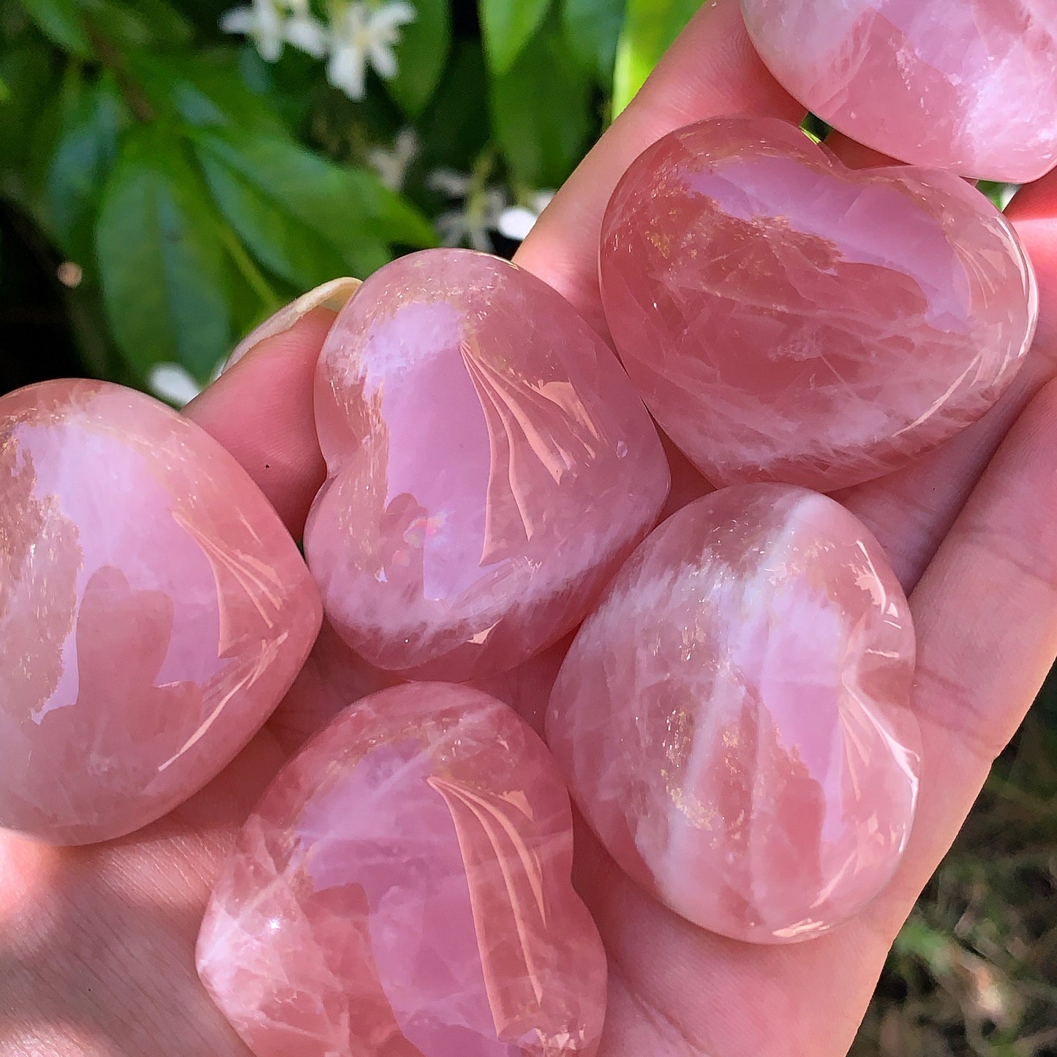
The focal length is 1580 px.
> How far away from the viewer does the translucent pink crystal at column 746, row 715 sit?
Approximately 162 mm.
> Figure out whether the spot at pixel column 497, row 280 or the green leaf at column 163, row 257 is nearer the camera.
The spot at pixel column 497, row 280.
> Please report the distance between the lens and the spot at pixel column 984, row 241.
Approximately 171 mm.
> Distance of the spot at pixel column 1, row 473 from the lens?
Approximately 167 mm.
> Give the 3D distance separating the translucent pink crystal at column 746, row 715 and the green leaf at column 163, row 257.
Approximately 103 mm.
